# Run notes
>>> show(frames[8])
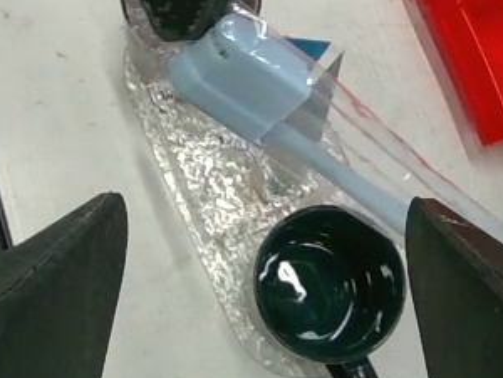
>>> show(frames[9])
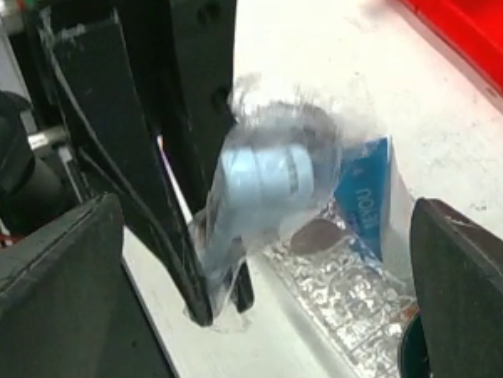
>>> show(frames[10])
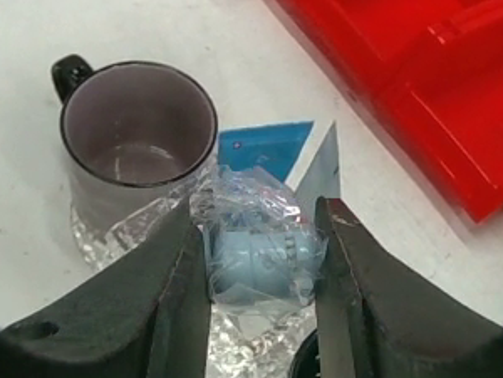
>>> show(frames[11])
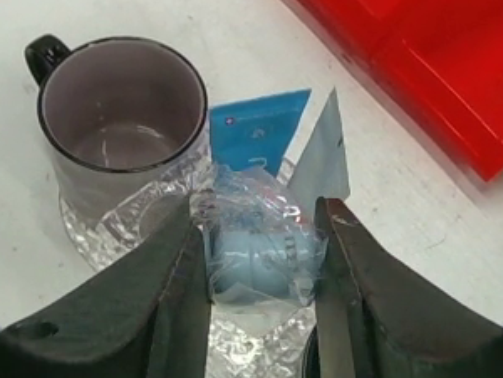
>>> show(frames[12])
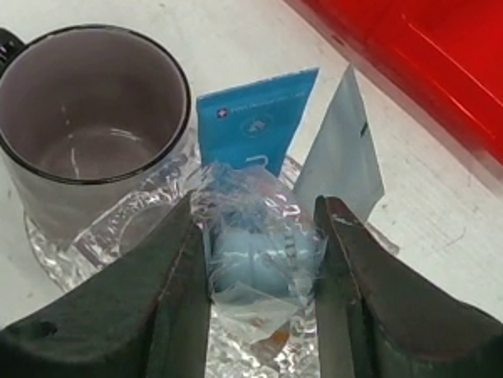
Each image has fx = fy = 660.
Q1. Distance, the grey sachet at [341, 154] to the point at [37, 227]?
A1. Just about 18.9cm.

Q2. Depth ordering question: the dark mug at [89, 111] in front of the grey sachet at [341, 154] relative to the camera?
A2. no

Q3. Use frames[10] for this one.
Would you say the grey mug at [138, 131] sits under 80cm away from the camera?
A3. yes

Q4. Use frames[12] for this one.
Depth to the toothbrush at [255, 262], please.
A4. Roughly 12.7cm.

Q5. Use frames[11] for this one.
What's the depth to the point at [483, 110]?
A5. The depth is 48.2cm.

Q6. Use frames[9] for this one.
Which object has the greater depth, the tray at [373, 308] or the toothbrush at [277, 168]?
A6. I think the tray.

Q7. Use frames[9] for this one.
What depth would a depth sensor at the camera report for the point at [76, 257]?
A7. I'd estimate 11.8cm.

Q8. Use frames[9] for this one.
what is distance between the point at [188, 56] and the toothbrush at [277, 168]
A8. It comes to 6.5cm.

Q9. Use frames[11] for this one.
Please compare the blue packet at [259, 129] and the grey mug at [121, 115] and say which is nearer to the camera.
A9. The blue packet is closest.

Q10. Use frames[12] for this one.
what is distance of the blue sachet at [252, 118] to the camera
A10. I'd say 23.9cm.

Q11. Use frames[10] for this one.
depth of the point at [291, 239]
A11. The point at [291, 239] sits about 13.0cm away.

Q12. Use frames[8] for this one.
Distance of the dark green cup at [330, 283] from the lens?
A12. Roughly 45.7cm.

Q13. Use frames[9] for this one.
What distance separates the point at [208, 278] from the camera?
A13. 23.0cm.

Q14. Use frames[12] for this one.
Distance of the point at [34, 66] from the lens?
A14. Roughly 31.5cm.

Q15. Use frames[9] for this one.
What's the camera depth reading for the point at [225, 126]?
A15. 22.0cm.

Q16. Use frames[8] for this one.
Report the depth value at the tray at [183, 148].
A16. The tray at [183, 148] sits about 47.6cm away.

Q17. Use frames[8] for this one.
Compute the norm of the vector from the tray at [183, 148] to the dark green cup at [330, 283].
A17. Around 14.0cm.

